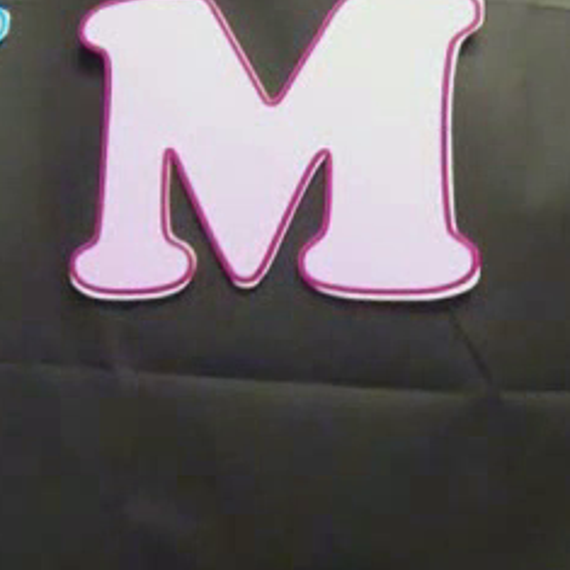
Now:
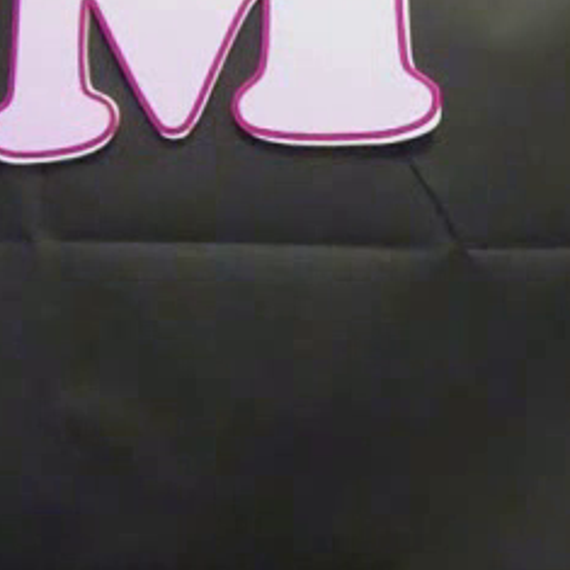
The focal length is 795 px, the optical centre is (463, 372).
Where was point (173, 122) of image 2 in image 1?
[244, 272]
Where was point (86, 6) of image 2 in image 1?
[167, 157]
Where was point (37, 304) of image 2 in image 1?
[114, 425]
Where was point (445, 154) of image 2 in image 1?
[482, 308]
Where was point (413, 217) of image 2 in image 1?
[453, 364]
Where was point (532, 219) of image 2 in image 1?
[558, 363]
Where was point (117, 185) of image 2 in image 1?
[192, 326]
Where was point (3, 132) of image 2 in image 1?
[89, 269]
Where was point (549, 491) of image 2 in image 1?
out of view
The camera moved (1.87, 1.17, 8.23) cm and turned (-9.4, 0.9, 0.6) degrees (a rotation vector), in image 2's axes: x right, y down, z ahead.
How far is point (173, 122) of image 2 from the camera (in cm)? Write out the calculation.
Same point in image 1: (244, 272)
Lens distortion: too large to triangulate
Depth by eye ≈ 51.7 cm
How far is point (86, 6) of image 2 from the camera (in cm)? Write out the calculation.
Same point in image 1: (167, 157)
Lens distortion: too large to triangulate
Depth by eye ≈ 47.8 cm
